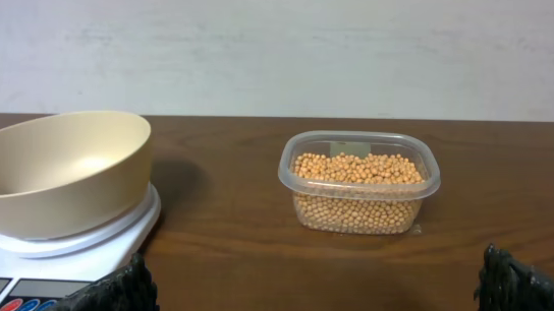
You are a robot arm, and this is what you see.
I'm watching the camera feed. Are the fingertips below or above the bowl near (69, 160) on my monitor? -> below
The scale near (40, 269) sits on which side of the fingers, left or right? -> left
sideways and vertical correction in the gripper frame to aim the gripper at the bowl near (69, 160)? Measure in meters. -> 0.275 m to the left, then 0.073 m down
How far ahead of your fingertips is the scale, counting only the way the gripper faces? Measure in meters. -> 0.148 m
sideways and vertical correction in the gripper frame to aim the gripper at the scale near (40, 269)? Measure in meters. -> 0.234 m to the left, then 0.125 m down
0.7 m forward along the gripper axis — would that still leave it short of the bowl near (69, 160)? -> nope
